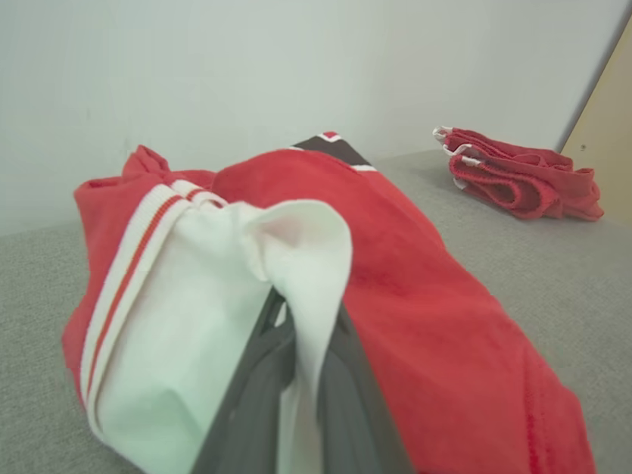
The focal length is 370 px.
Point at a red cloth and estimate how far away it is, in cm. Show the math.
Pixel: (527, 179)
Edges: (450, 163), (598, 199)
Apparent size = sqrt((598 - 450)^2 + (199 - 163)^2) = 152 px
Actual size ≈ 15.4 cm
Depth = focal length * actual size / apparent size = 370 * 15.4 / 152 = 37.5 cm
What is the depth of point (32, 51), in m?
0.345
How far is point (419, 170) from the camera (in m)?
0.465
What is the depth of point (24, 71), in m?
0.349
